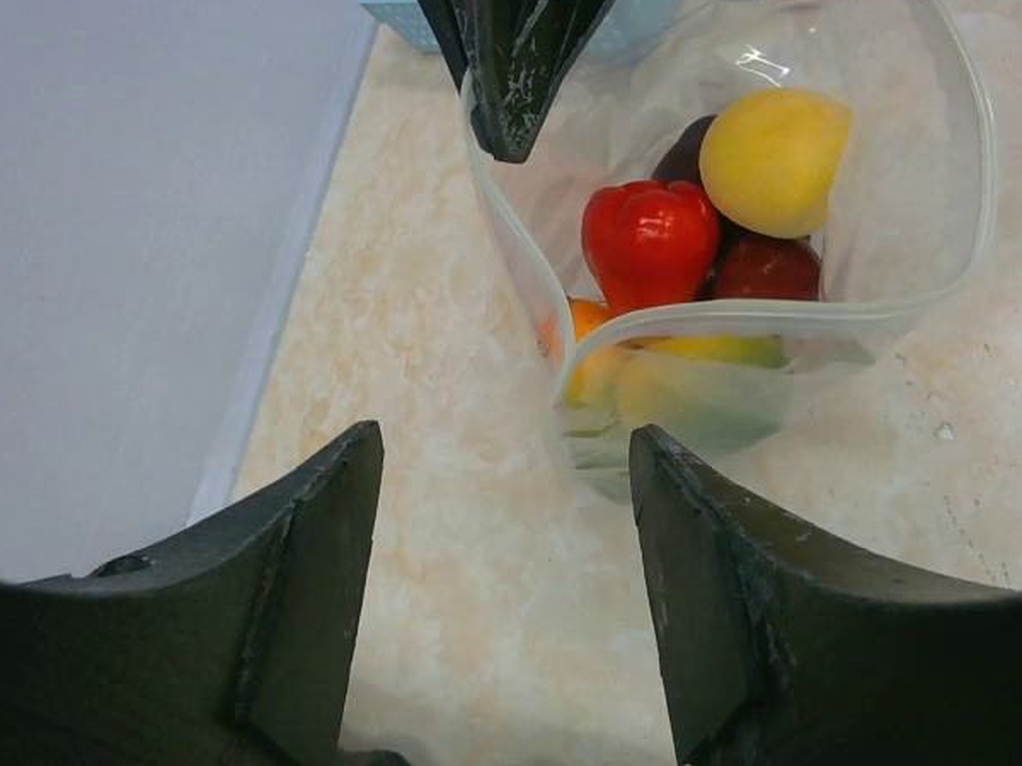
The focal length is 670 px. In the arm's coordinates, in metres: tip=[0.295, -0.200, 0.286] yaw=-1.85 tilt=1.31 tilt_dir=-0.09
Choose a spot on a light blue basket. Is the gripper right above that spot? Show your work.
Light blue basket: pixel (643, 12)
Going straight down, the gripper lands at: (804, 547)
Offset right in the picture: about -0.039 m
Offset up in the picture: about 0.360 m
Picture right, in the arm's axes = (cos(yaw), sin(yaw)) = (cos(-1.85), sin(-1.85)) = (-0.276, -0.961)
Picture up, in the arm's axes = (-sin(yaw), cos(yaw)) = (0.961, -0.276)
Move = offset right * picture right + offset up * picture up = -0.039 * (-0.276, -0.961) + 0.360 * (0.961, -0.276) = (0.357, -0.062) m
Goal = tip + move = (0.295, -0.200) + (0.357, -0.062) = (0.652, -0.262) m
Distance to move = sqrt(0.357^2 + (-0.062)^2) = 0.362 m
Lined up (within 0.02 m)? 0.362 >= 0.02, so no
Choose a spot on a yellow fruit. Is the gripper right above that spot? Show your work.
Yellow fruit: pixel (772, 148)
Going straight down, the gripper lands at: (804, 547)
Offset right in the picture: about 0.045 m, after correcting for the viewing angle (in raw pixels, the point is left of the landing spot)
Offset up in the picture: about 0.137 m
Picture right, in the arm's axes = (cos(yaw), sin(yaw)) = (cos(-1.85), sin(-1.85)) = (-0.276, -0.961)
Picture up, in the arm's axes = (-sin(yaw), cos(yaw)) = (0.961, -0.276)
Move = offset right * picture right + offset up * picture up = 0.045 * (-0.276, -0.961) + 0.137 * (0.961, -0.276) = (0.119, -0.081) m
Goal = tip + move = (0.295, -0.200) + (0.119, -0.081) = (0.414, -0.281) m
Distance to move = sqrt(0.119^2 + (-0.081)^2) = 0.144 m
Lined up (within 0.02 m)? 0.144 >= 0.02, so no
